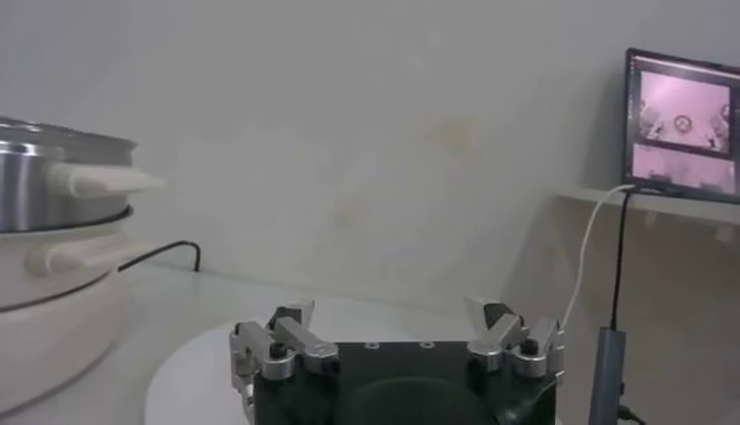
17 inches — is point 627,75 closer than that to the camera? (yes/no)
no
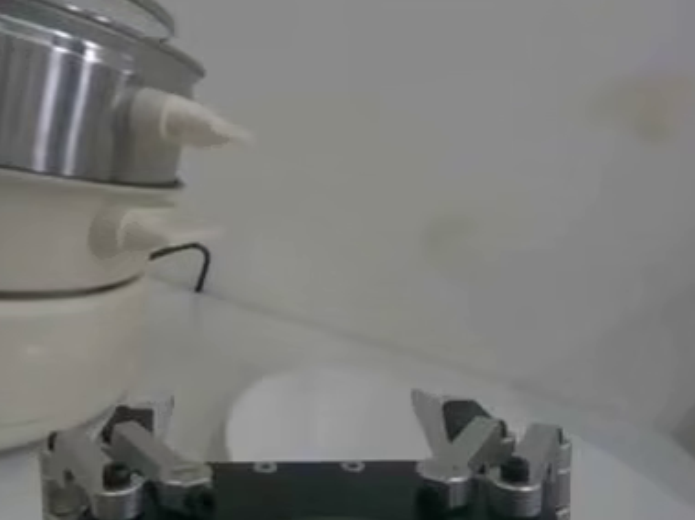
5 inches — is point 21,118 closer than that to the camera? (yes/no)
no
